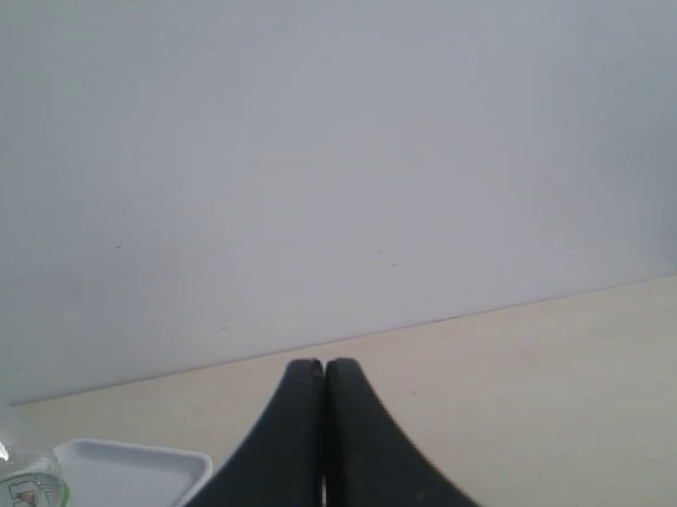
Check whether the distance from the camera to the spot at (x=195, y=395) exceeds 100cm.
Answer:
no
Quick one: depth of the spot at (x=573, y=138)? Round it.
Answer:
Around 65cm.
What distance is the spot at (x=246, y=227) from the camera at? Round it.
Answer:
Approximately 63cm.
